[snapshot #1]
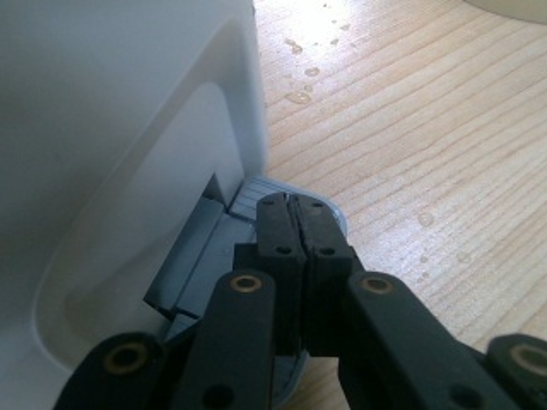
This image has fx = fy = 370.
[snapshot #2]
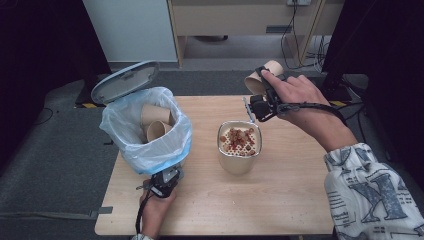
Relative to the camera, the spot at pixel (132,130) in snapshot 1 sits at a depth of 6.6 cm.
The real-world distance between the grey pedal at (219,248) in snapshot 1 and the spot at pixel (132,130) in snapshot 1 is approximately 4.2 cm.
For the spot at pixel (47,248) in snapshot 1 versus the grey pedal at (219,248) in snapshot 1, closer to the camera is the spot at pixel (47,248) in snapshot 1.
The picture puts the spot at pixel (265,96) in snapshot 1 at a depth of 16.7 cm.
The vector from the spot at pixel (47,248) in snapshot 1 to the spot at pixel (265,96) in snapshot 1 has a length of 12.6 cm.
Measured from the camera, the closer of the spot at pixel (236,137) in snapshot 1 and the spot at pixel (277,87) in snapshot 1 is the spot at pixel (236,137) in snapshot 1.
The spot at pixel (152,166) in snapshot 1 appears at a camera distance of 7.7 cm.
